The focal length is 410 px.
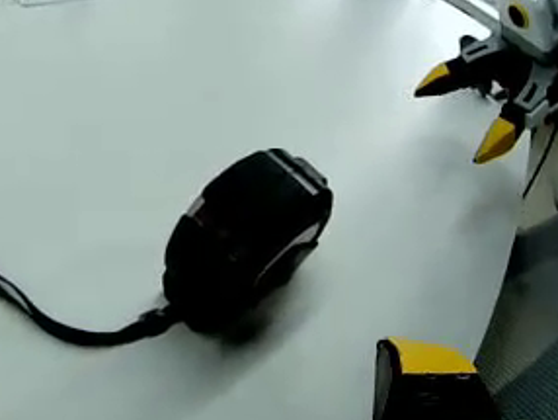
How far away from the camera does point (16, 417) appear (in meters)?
0.143

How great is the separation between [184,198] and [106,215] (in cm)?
5.6

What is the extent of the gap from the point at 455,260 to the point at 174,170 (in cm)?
25.2

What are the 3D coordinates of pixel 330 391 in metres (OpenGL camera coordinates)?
(0.036, -0.103, -0.222)

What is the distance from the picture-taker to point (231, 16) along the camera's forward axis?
55.6 cm

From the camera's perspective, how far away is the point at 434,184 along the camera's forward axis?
1.356ft

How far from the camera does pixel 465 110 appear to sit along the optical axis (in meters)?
0.626

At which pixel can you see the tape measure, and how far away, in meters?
(250, 239), 0.170 meters

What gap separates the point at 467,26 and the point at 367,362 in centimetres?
152.1

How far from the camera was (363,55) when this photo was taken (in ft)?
2.031

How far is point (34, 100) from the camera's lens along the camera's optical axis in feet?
0.936

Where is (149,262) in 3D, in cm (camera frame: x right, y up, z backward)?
(-7.4, -3.2, -23.1)

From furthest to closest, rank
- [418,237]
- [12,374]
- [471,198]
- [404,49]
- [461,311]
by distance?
[404,49]
[471,198]
[418,237]
[461,311]
[12,374]

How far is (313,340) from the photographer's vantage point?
241mm

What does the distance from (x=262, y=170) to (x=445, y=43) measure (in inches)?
37.88

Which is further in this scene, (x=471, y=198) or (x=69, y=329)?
(x=471, y=198)

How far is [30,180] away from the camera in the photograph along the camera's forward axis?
0.766 feet

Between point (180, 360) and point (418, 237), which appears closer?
point (180, 360)
